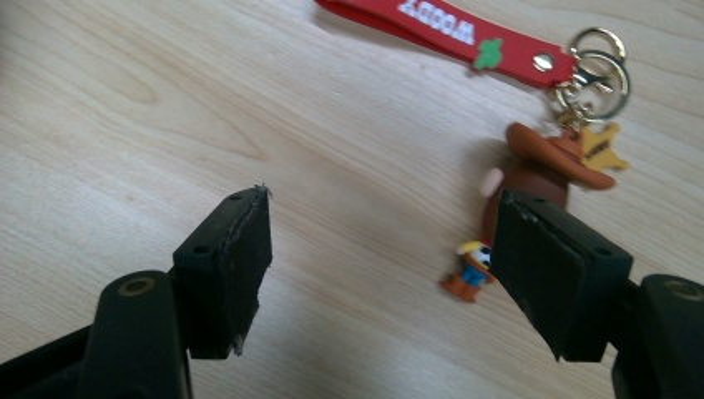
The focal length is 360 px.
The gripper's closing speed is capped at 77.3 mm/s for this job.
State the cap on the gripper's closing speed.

77.3 mm/s

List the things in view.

Keychain with figure and charms, gripper fingers, wooden surface

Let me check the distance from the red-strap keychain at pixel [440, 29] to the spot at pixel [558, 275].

0.107 m

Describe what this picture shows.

A keychain with a red strap and a cowboy-hatted figure lies on a wooden surface, partly hidden behind one of two black gripper fingers.

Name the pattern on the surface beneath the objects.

Light wood grain

